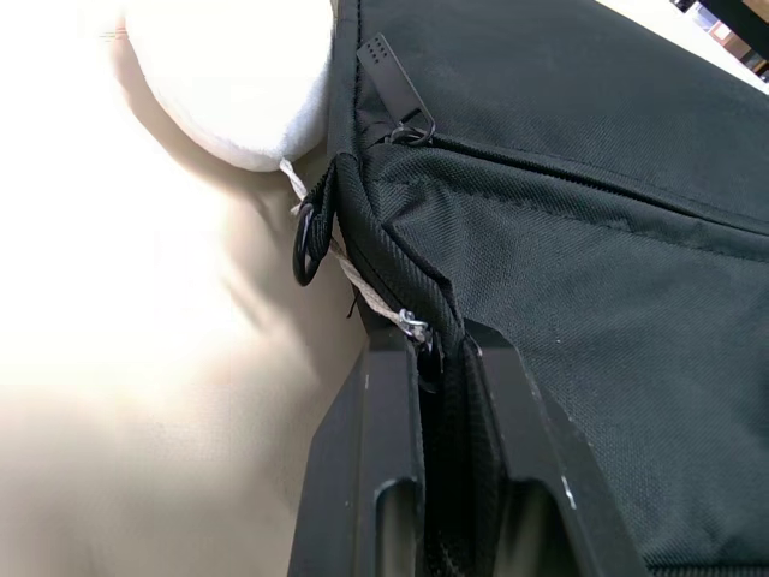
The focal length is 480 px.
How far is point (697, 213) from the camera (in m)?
0.154
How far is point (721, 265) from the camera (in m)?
0.153
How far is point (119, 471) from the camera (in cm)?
9.4
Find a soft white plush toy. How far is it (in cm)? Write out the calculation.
Location: (236, 69)
Edge pixels: (149, 85), (327, 85)
Span in the image = 327 - 149 = 178 px
Real span ≈ 5.1 cm
Distance = focal length · real span / span in the image = 480 · 5.1 / 178 = 13.8 cm
